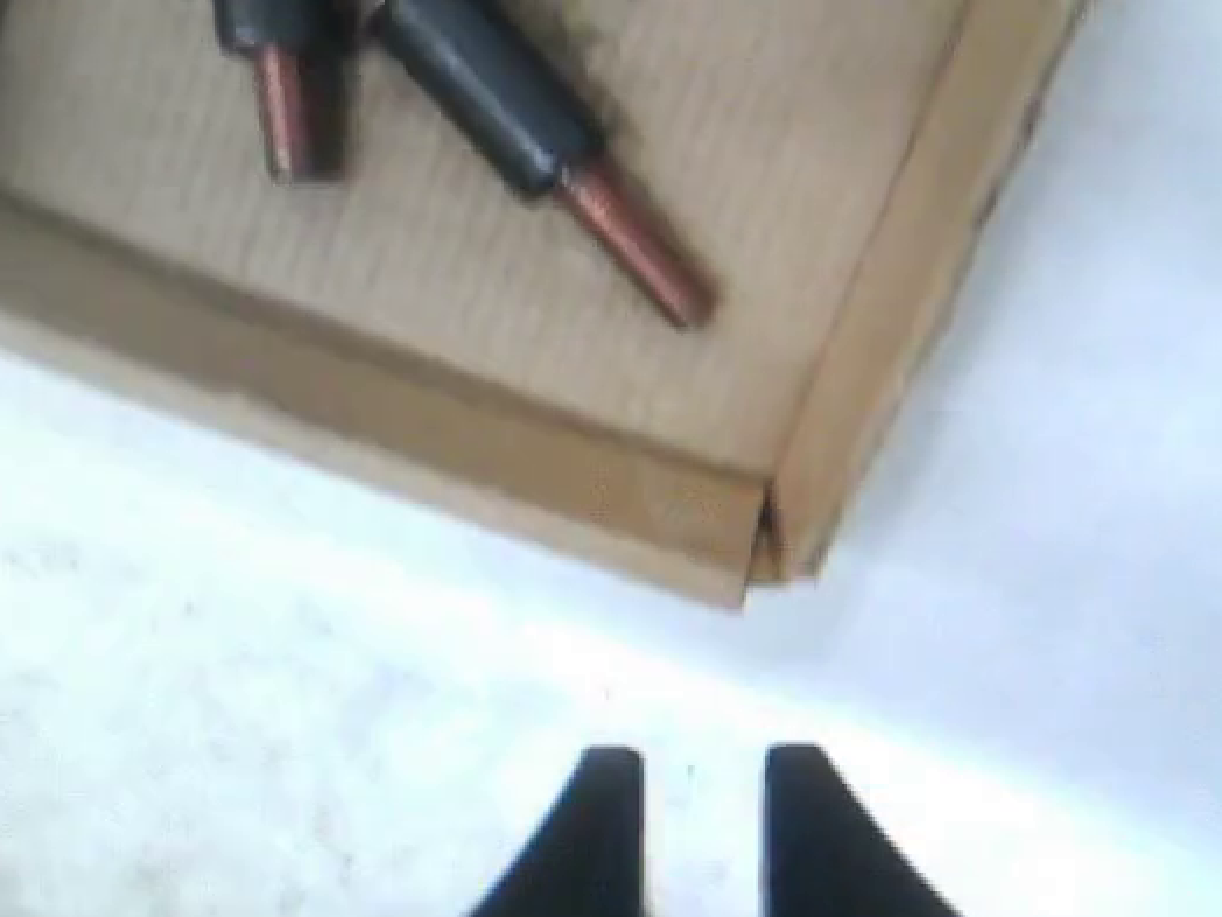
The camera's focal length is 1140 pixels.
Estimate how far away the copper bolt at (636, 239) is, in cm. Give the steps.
Physical size ≈ 3.2 cm
Endpoints: (573, 169), (707, 318)
Size in pixels = √((707 − 573)² + (318 − 169)²) = 200 px
Distance = focal length × physical size / size in pixels = 1140 × 3.2 / 200 = 18.2 cm
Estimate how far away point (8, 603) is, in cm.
21.3
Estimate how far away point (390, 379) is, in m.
0.19
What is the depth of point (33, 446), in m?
0.21
